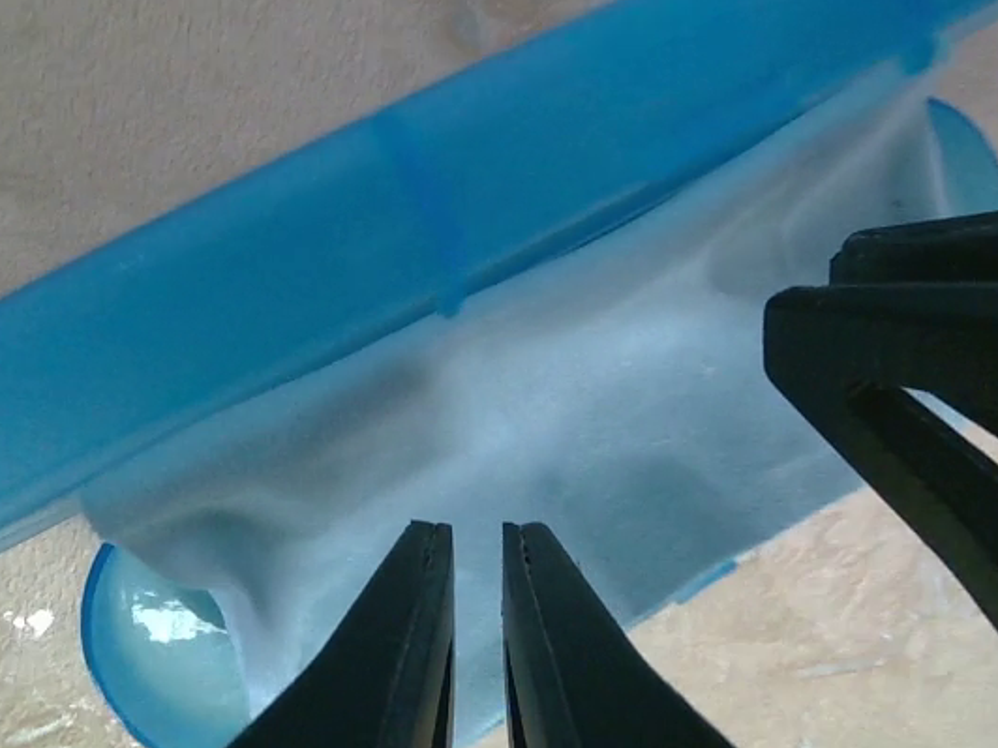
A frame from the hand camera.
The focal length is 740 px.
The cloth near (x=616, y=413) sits 0.039 metres from the gripper's fingertips.
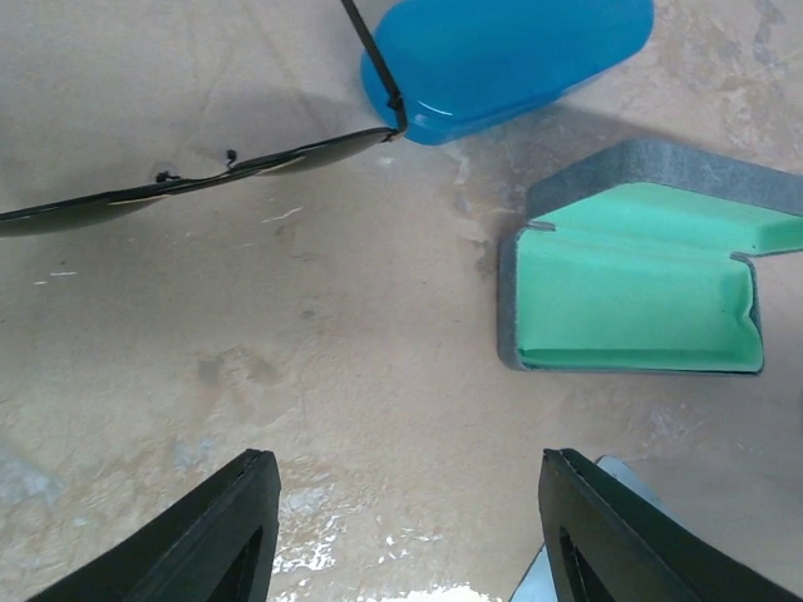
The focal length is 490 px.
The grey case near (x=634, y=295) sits 0.209 metres from the gripper's fingertips.
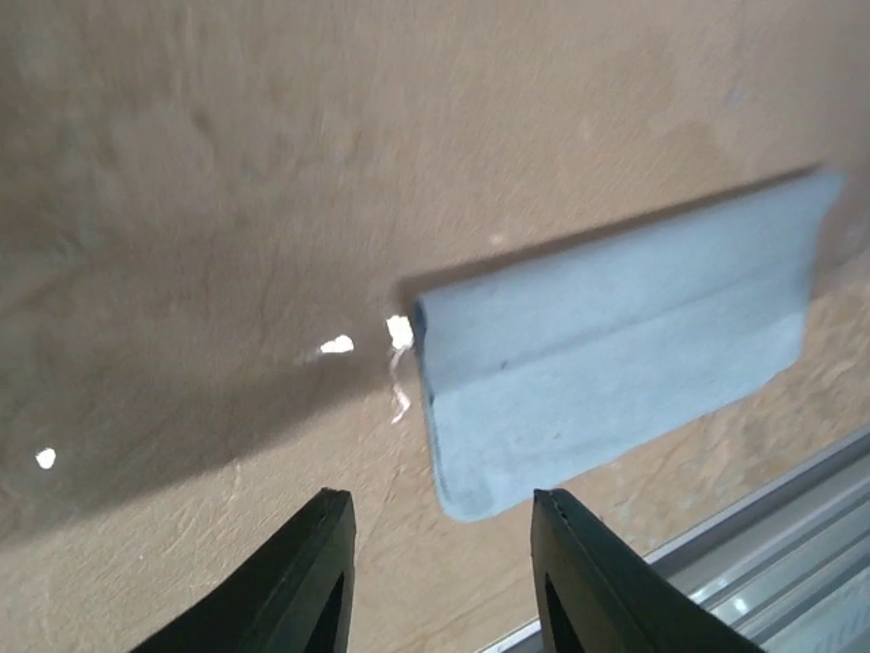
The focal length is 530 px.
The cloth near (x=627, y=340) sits 0.077 metres from the gripper's fingertips.
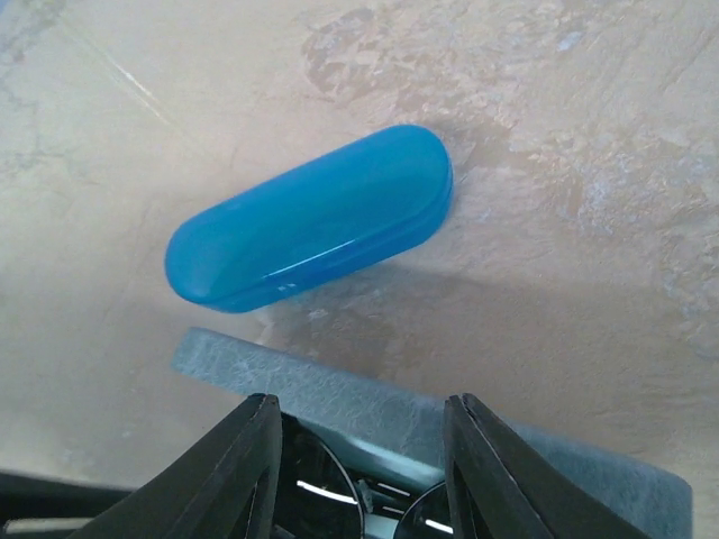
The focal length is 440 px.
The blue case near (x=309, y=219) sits 0.134 metres from the gripper's fingertips.
